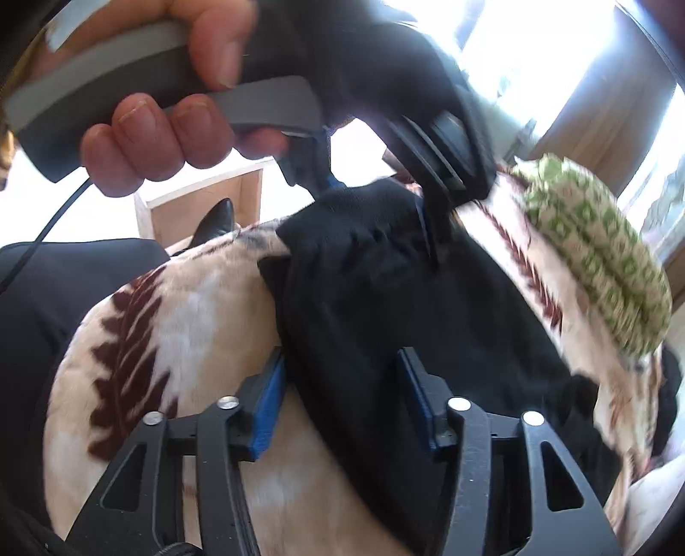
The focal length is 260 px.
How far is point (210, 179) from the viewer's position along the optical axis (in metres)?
0.422

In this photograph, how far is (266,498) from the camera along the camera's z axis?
84 millimetres

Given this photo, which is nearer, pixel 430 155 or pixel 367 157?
pixel 430 155

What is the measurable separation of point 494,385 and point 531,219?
0.396m

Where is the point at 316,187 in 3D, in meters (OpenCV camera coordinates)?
(-0.017, -0.070, 0.179)

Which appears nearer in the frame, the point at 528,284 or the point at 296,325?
the point at 296,325

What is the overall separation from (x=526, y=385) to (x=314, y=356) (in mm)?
160

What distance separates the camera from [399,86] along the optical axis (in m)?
0.078

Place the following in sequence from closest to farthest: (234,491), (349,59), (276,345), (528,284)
(234,491), (349,59), (276,345), (528,284)

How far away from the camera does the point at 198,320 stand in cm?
12.9

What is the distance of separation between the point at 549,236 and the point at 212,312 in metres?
0.516

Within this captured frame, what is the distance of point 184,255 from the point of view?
170 millimetres

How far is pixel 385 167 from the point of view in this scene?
51.03 inches

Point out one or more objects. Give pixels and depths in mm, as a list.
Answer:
- pants (428, 308): 151 mm

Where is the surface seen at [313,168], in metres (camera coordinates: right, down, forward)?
(-0.019, -0.079, 0.166)

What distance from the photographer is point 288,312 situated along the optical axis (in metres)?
0.129

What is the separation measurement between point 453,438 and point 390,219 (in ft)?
0.466

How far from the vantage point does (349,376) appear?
11.6 cm
